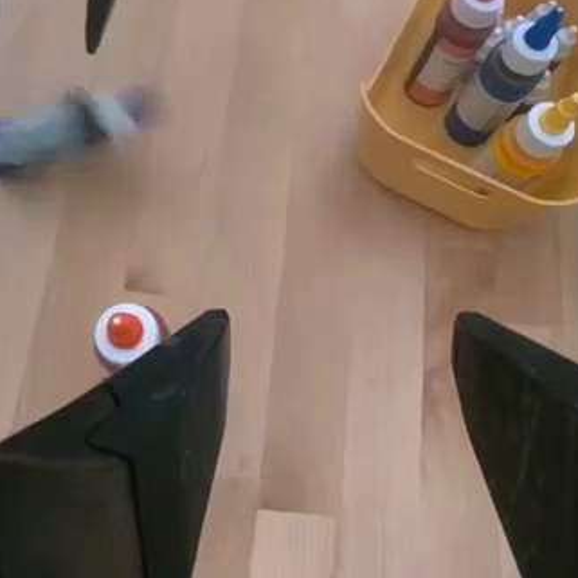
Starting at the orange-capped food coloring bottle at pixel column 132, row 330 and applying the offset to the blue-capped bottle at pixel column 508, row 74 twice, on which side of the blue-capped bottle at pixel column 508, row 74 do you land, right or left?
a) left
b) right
b
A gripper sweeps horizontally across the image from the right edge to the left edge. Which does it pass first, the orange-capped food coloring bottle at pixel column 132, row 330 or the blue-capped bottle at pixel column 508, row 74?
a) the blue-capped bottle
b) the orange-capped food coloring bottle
a
